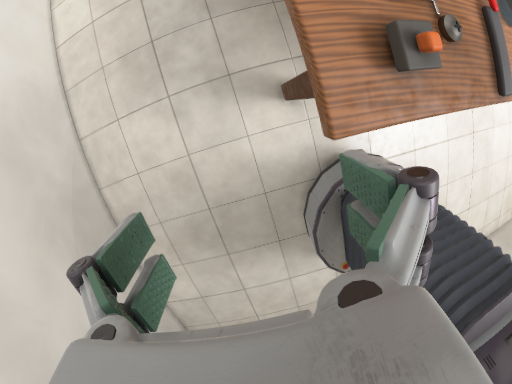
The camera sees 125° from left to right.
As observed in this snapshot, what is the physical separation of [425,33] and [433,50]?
0.03 m

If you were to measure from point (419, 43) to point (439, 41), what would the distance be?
32mm

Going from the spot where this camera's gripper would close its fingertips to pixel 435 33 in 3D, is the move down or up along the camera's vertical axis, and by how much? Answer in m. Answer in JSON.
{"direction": "up", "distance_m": 0.236}

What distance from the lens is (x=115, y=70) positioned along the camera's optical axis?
91.4 centimetres

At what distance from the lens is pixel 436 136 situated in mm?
1088

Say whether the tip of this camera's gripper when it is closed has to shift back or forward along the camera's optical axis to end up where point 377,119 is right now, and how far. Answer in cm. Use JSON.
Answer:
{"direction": "forward", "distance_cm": 20.5}

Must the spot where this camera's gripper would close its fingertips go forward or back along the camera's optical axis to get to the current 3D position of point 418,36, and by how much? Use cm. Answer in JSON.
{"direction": "forward", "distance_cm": 9.6}

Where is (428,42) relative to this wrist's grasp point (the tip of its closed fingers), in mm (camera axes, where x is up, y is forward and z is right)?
(222, 84, 239)

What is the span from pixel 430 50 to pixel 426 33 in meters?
0.03

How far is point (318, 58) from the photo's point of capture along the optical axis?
29.8cm

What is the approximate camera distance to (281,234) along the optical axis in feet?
4.17

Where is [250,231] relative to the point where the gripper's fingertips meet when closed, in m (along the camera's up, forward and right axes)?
(-0.196, 1.129, -0.025)

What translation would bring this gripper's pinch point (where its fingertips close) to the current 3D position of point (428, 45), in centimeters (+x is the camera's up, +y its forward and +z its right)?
(21.8, 8.6, 24.0)

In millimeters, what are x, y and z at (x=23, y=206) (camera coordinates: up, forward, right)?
(-57, 600, -919)

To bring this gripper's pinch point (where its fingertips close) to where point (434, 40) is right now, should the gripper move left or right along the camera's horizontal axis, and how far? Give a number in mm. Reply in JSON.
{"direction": "right", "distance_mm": 247}

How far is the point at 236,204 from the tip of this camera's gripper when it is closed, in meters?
1.07

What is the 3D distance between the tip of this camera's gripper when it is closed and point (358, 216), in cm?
5.9

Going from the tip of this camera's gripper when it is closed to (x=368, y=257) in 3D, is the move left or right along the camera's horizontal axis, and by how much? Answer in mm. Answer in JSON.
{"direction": "right", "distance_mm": 31}

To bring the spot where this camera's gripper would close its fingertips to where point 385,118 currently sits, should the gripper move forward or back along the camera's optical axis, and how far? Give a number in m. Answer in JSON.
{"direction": "forward", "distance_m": 0.204}

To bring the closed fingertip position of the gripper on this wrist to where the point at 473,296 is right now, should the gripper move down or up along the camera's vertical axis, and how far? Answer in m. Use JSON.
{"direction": "down", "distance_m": 0.189}
